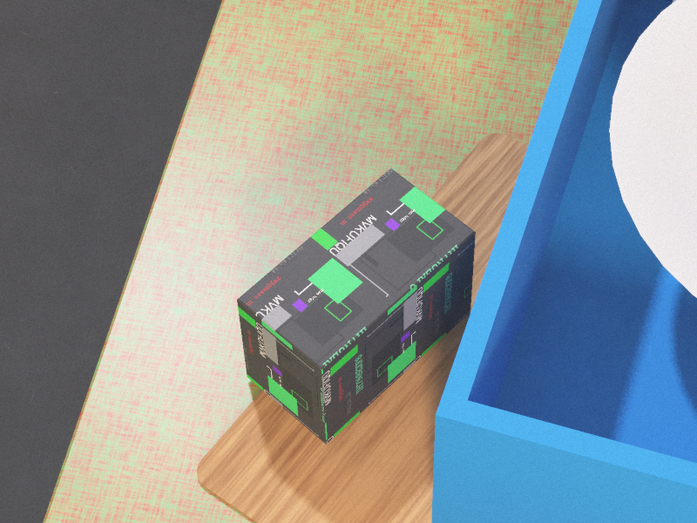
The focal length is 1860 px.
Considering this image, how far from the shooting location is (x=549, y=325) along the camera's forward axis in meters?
1.03

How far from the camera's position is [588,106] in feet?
3.57

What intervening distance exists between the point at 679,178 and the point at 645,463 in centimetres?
19.9

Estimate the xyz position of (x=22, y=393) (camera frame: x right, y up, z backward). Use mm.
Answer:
(-314, -127, -1788)

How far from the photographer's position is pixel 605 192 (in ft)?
3.53

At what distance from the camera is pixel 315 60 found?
1.14 meters

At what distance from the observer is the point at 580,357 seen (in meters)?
1.01

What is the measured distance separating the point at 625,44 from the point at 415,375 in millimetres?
266

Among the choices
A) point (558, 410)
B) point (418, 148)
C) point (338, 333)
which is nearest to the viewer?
point (338, 333)

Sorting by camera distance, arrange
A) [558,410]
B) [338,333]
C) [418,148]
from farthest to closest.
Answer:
[418,148]
[558,410]
[338,333]

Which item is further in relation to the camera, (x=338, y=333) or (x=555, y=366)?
(x=555, y=366)

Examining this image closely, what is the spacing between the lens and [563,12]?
3.809ft

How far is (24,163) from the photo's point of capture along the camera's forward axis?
76.49 inches

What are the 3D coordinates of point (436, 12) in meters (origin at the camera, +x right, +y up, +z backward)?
(0.055, 0.156, -1.163)

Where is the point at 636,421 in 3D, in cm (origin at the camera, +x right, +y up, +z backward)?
(15.4, -8.6, -99.3)

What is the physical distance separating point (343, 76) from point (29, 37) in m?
0.98

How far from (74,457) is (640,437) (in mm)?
302

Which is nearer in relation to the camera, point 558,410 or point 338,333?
point 338,333

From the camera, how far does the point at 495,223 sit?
3.510ft

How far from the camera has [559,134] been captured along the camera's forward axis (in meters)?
0.97

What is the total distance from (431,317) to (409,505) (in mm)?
101

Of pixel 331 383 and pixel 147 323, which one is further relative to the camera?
pixel 147 323

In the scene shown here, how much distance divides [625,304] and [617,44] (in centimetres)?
19.0
